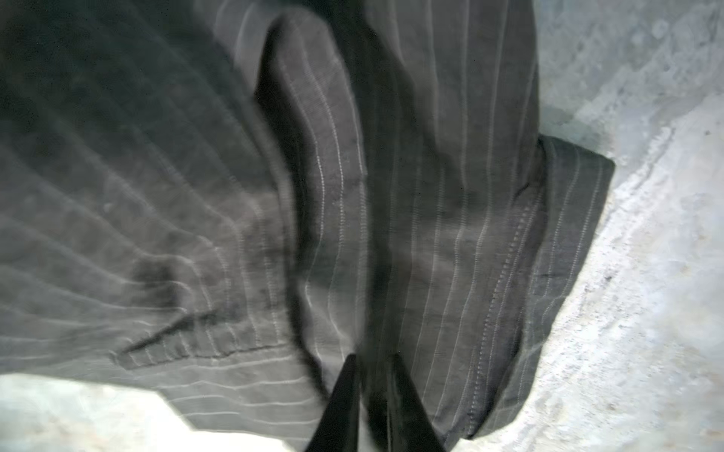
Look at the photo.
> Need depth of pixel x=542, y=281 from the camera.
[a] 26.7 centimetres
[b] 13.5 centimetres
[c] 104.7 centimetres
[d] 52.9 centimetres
[b] 13.5 centimetres
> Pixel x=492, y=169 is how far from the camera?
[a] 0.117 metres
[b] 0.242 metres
[a] 0.117 metres
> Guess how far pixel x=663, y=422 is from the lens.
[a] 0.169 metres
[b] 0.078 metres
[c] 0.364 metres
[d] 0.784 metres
[a] 0.169 metres
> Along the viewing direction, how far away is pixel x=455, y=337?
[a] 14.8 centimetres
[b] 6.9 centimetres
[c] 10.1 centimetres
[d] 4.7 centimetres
[a] 14.8 centimetres
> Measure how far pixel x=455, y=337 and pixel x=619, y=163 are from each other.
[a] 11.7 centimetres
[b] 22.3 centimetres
[a] 11.7 centimetres
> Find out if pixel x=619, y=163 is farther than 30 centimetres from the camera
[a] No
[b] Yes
[a] No
